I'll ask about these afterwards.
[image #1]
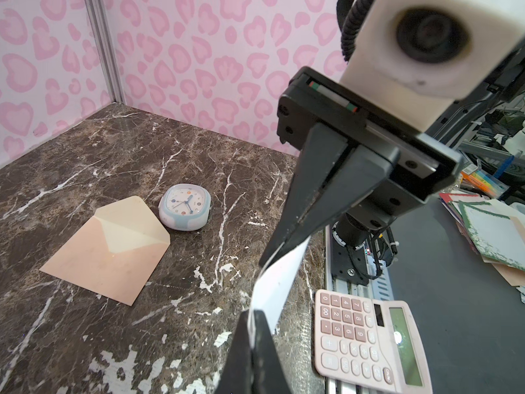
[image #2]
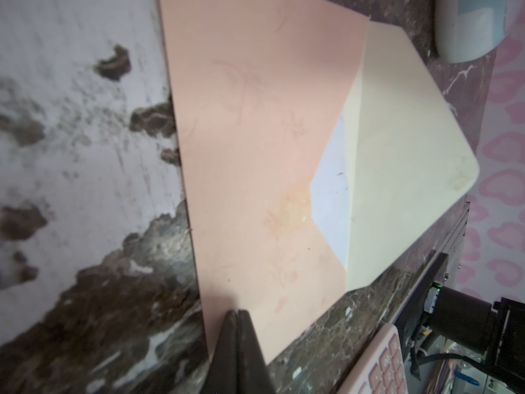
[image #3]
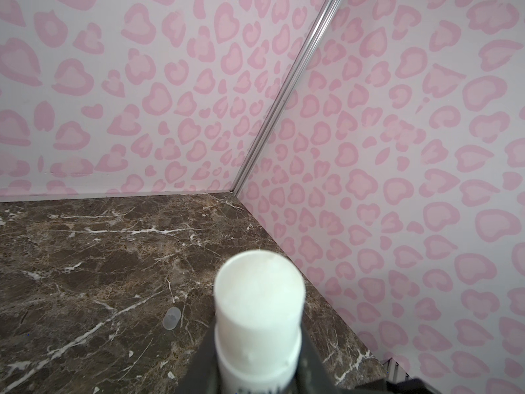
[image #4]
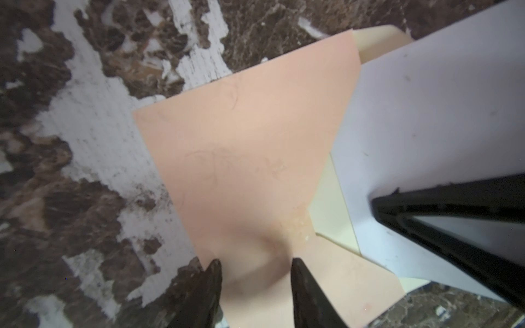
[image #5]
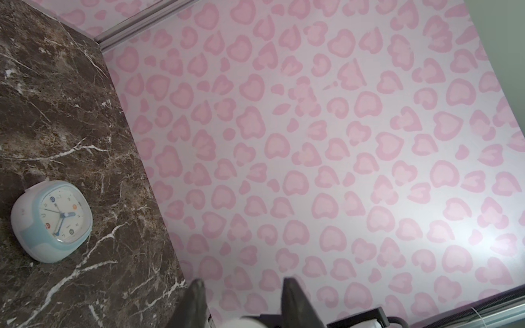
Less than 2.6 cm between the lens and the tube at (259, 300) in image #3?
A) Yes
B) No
B)
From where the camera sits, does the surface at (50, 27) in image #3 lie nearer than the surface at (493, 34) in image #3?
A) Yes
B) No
A)
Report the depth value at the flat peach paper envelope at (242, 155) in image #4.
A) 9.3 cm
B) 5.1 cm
A)
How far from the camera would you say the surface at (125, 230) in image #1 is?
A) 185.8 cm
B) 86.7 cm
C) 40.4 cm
C)
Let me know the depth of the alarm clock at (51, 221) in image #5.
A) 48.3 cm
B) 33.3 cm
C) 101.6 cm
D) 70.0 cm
B)
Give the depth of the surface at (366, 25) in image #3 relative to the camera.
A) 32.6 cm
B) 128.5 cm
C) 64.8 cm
C)
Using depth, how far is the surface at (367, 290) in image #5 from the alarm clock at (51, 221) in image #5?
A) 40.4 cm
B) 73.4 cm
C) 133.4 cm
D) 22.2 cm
B)
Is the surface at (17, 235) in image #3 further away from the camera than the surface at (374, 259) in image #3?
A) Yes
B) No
B)
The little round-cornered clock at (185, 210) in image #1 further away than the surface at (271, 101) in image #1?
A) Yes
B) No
B)
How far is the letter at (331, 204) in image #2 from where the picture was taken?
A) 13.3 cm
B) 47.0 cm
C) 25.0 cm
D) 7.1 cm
A)
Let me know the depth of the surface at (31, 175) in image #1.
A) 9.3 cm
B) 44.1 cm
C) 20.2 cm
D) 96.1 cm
B)
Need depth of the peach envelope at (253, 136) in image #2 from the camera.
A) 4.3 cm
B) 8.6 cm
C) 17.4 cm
B)
